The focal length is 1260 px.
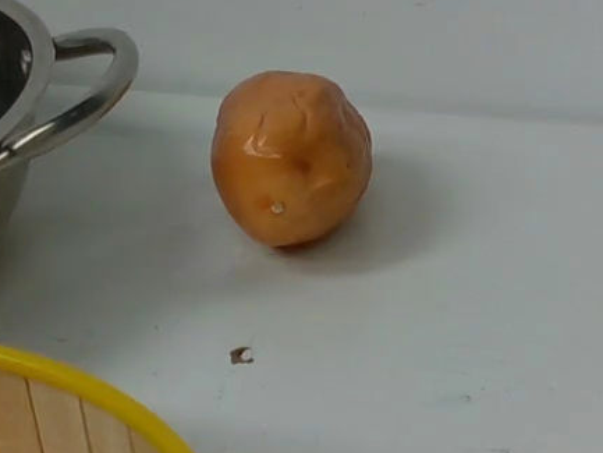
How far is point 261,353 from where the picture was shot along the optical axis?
1.417 feet

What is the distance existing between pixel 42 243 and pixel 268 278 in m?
0.096

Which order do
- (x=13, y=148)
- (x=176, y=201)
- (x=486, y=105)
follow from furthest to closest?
(x=486, y=105) > (x=176, y=201) > (x=13, y=148)

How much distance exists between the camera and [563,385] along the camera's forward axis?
1.343ft

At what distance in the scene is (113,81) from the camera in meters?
0.467

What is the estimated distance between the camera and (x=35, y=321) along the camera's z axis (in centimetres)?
45.6

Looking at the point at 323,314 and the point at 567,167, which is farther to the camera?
the point at 567,167

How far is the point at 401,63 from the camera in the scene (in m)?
0.589

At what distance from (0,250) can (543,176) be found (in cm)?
22.5

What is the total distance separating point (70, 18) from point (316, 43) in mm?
124

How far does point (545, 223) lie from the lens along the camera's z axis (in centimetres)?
49.8

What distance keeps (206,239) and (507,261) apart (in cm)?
11.8

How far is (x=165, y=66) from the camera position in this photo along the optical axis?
2.051 feet

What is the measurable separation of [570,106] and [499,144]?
4.4 centimetres

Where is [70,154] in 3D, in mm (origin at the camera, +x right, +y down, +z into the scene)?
(-103, -32, 570)

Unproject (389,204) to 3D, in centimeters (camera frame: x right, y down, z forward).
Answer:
(3.6, -0.9, 51.7)

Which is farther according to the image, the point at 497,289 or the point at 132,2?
the point at 132,2

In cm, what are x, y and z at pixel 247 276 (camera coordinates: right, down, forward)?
(-2.0, 1.9, 47.5)

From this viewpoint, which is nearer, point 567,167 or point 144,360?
point 144,360

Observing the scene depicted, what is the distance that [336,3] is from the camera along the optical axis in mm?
583

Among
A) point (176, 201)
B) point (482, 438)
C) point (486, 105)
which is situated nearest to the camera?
point (482, 438)

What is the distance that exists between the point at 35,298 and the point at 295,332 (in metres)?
0.100

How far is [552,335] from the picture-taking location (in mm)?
433
